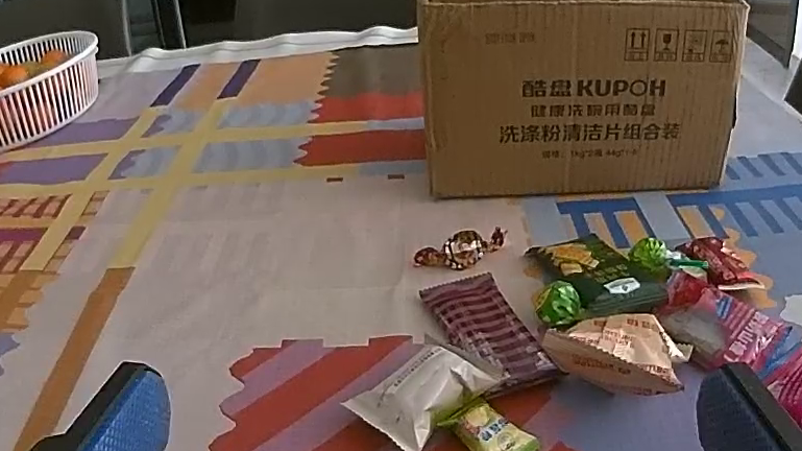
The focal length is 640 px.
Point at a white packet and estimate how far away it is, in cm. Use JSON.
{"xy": [415, 395], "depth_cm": 28.9}
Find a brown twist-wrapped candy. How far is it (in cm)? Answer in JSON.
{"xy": [462, 251], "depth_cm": 40.1}
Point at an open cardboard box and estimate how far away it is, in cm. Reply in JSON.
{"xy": [577, 92], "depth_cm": 42.9}
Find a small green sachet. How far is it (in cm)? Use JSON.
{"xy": [495, 442], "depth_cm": 27.5}
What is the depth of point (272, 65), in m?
0.790
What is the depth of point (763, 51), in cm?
296.0
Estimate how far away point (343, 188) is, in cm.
50.4
